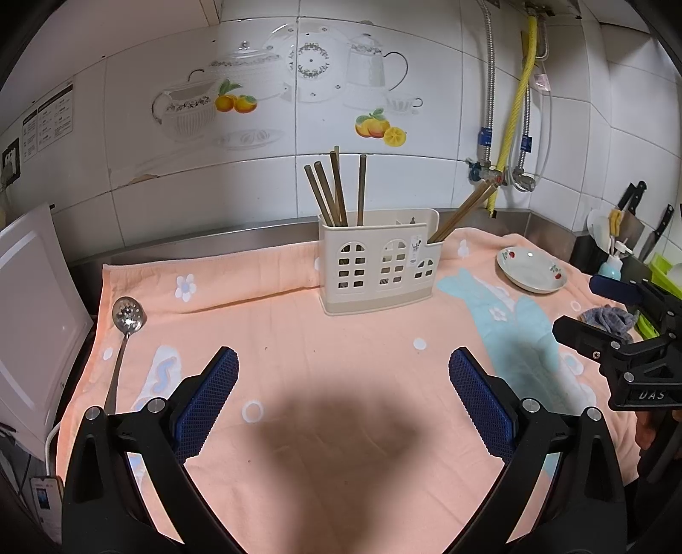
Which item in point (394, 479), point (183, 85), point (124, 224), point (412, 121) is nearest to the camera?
point (394, 479)

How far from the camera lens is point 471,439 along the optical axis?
0.217 meters

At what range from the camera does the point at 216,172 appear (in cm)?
35.4

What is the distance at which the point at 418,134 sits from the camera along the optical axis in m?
0.424

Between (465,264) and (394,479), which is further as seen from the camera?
(465,264)

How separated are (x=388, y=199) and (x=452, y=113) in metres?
0.229

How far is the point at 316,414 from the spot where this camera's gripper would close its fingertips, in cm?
16.9

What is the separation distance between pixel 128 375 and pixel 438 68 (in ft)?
2.386

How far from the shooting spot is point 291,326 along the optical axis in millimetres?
373

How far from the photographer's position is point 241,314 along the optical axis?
0.390 m

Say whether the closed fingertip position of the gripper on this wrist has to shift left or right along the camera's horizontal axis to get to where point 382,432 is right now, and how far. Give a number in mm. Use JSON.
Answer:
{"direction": "right", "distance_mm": 40}

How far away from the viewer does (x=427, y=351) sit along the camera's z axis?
1.099ft

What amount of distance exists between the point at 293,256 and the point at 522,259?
1.754 ft

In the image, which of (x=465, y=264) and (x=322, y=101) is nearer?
(x=322, y=101)

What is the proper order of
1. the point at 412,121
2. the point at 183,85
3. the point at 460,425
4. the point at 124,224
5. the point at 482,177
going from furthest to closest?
the point at 482,177
the point at 412,121
the point at 124,224
the point at 183,85
the point at 460,425

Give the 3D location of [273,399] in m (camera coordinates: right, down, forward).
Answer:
(-0.078, 0.139, 0.265)

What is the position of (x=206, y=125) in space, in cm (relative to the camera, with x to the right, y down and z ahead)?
(-20.6, -22.7, 31.0)

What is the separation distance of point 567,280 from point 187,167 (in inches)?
29.78

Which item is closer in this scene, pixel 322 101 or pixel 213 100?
pixel 213 100

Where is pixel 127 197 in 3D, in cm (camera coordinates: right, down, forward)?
(-35.9, -13.0, 31.1)

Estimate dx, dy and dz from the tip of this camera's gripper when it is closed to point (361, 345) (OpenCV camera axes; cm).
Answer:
(2.4, 5.9, 21.6)

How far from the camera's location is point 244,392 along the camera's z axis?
26.9cm

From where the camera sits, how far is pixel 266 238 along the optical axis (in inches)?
16.03

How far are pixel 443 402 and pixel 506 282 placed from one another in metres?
0.353

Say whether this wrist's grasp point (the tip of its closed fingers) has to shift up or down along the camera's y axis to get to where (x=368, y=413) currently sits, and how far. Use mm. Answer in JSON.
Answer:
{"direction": "down", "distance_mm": 113}

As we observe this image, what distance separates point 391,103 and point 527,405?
46.6 cm

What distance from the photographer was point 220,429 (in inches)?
8.75
